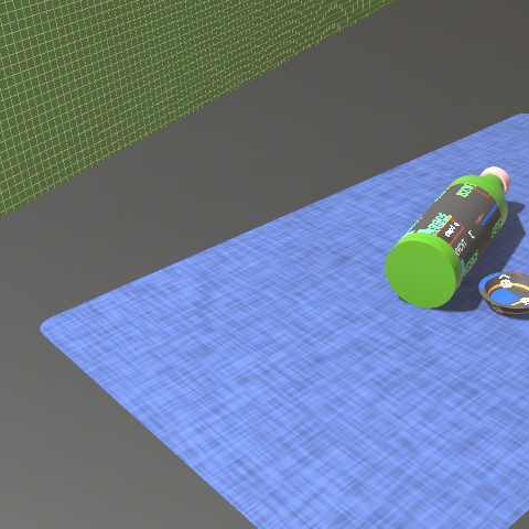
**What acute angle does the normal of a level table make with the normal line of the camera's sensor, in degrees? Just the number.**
59

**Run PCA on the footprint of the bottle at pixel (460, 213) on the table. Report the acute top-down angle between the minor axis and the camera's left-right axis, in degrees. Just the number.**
34

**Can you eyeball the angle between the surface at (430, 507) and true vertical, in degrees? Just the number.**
90

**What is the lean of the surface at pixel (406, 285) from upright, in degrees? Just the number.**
0

